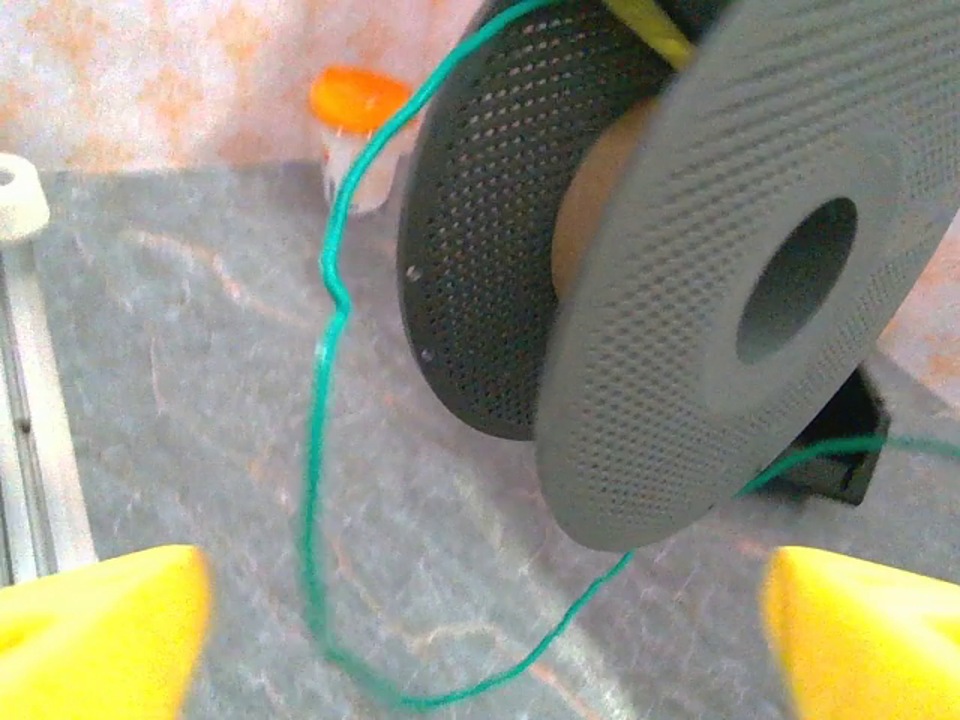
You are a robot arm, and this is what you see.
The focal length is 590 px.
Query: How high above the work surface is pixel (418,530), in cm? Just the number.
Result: 0.0
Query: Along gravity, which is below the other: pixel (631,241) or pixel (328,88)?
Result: pixel (328,88)
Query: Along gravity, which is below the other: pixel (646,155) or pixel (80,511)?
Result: pixel (80,511)
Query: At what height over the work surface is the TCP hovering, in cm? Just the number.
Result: 23.5
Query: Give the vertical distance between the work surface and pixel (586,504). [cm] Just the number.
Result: 19.3
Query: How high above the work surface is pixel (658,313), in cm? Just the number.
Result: 25.0
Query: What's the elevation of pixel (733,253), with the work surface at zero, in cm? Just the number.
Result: 26.0
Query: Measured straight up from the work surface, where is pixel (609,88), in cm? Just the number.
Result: 26.9
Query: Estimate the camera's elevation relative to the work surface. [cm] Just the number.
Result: 32.3
